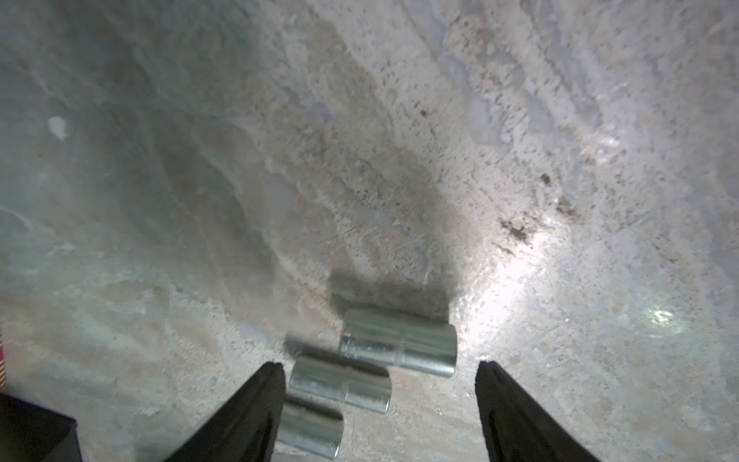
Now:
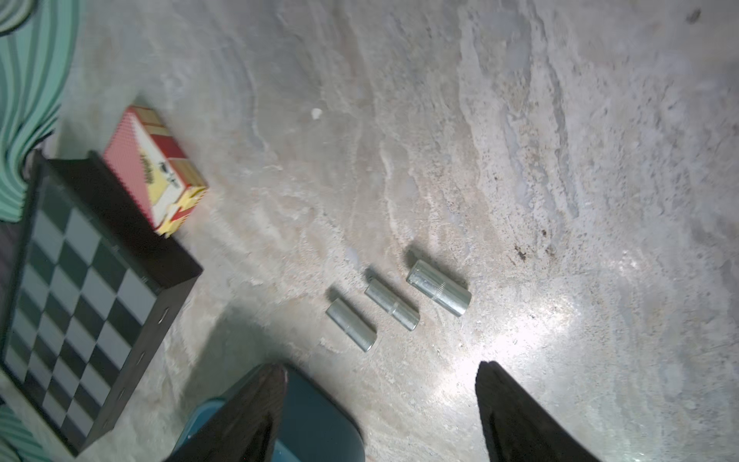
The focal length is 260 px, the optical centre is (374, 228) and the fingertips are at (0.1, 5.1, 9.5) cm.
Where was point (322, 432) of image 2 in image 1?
out of view
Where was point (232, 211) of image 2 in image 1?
[54, 336]
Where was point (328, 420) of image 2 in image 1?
out of view
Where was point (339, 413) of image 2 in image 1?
out of view
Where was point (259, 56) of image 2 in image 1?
out of view
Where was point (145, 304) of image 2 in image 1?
out of view
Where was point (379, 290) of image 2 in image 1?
[314, 372]
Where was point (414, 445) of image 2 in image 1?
out of view
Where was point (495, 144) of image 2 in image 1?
[399, 46]
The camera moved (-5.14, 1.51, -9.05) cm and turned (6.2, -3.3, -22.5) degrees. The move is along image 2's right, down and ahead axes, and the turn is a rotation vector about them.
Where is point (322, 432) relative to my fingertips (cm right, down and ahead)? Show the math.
In image 1: out of view, so can't triangulate
Depth ≈ 21.9 cm
Right of the camera ≈ -4.5 cm
Down from the camera ≈ 16.1 cm
Offset = (right, down, depth) − fingertips = (-4.5, 16.1, 21.9) − (0.1, 5.1, 9.5) = (-4.6, 11.0, 12.4) cm
Is that point where the fingertips would close? no
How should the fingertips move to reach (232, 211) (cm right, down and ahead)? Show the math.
In image 1: (54, 336)
Lens distortion: small
Without the rotation = (54, 336) rotated by (-6.2, 3.3, 22.5) degrees = (61, 236)
Disparity in x = 61 − 232 = -171 px
Pixels from centre = 61 − 374 = -313 px
Depth = (focal length × move right − pixels from centre × move ahead) / disparity = (260 × (-5.14) − (-313) × (-9.05)) / (-171) = (-1336.4 − 2832.65) / (-171) = -4169.05 / (-171) = 24.4 cm
Right of the camera ≈ -13.4 cm
Down from the camera ≈ -1.4 cm
Offset = (right, down, depth) − fingertips = (-13.4, -1.4, 24.4) − (0.1, 5.1, 9.5) = (-13.5, -6.5, 14.9) cm
Is that point where the fingertips would close? no
